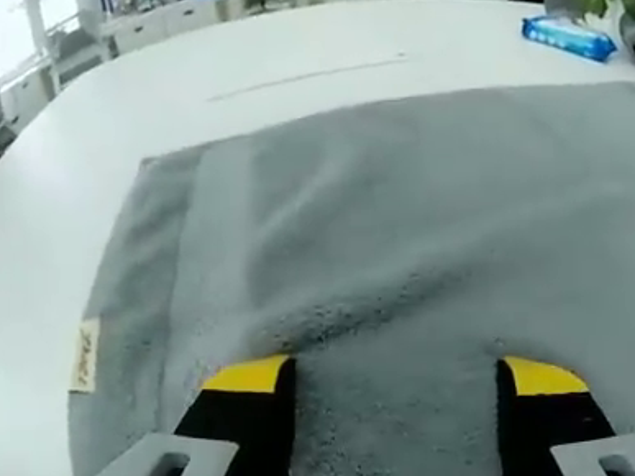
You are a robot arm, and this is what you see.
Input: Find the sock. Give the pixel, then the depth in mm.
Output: Not found
Input: is there a grey towel here
Yes or no?
Output: Yes
